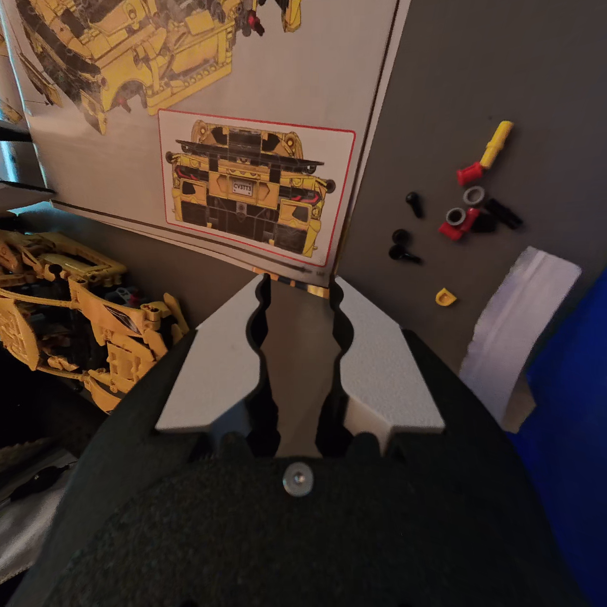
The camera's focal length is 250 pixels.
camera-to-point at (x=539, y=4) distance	3.5 inches
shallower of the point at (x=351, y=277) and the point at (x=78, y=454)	the point at (x=351, y=277)
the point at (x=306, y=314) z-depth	6.7 inches
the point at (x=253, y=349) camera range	3.3 inches
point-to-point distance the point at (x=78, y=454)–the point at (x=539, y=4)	23.4 inches
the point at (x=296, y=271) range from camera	6.4 inches
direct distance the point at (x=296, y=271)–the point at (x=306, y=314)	1.2 inches
